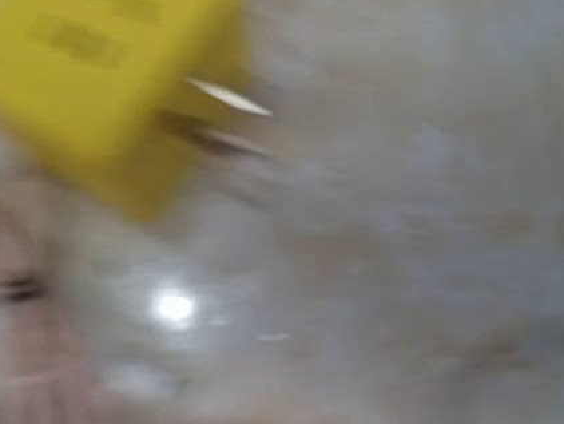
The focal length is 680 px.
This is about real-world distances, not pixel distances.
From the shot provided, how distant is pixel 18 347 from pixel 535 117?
6.95 inches

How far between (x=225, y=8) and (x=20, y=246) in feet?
0.321

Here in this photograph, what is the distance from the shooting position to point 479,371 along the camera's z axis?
190 mm

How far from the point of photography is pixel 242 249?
20.1 centimetres

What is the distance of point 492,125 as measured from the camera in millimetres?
213

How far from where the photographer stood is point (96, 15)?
15.7cm

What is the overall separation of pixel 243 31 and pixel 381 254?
0.075 m

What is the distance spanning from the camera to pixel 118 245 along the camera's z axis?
0.201m

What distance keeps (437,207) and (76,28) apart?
0.116 m

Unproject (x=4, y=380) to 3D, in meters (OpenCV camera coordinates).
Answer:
(-0.082, 0.050, 0.189)

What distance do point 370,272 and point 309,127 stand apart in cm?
4.9

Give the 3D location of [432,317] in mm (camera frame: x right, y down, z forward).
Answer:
(44, 31, 195)

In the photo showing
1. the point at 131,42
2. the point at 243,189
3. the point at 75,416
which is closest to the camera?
the point at 131,42

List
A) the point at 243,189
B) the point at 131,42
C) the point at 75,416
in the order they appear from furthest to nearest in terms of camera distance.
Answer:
the point at 243,189, the point at 75,416, the point at 131,42

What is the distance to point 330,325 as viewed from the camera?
19.4cm

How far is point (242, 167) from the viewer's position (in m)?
0.208

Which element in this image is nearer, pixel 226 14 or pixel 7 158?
pixel 226 14

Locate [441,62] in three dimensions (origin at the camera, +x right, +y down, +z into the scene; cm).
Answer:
(5.3, -4.9, 21.9)

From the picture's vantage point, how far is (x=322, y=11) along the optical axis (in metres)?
0.225

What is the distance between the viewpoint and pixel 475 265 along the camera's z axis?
0.199 metres

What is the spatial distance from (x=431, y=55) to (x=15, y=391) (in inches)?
6.59

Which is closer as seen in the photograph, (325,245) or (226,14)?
(226,14)

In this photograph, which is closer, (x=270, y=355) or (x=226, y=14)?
(x=226, y=14)
